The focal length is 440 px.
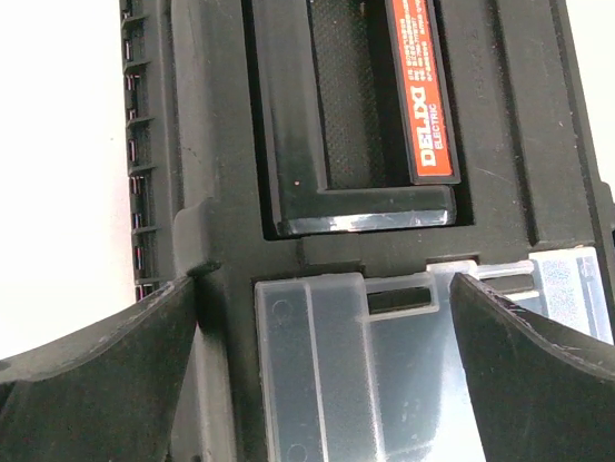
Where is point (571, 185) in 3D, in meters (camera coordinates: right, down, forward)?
(0.106, -0.018, 0.169)

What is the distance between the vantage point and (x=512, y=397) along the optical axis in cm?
9.6

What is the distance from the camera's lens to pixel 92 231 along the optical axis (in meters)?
0.303

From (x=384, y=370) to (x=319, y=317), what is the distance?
28mm

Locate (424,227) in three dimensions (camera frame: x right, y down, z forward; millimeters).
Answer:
(42, -1, 153)

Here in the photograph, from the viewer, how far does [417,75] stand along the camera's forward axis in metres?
0.161

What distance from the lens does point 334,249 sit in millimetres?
140

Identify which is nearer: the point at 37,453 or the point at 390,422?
the point at 37,453

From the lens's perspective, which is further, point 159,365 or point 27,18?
point 27,18

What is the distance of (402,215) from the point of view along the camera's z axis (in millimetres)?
149

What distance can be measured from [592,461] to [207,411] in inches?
4.14

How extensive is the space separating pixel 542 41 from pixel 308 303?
0.483ft

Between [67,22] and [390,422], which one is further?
[67,22]

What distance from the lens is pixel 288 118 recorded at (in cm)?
14.4

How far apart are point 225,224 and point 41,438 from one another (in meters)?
0.076

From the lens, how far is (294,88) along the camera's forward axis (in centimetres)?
14.7

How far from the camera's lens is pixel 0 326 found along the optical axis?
0.281 meters

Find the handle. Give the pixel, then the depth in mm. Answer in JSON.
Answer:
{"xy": [376, 202], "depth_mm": 147}
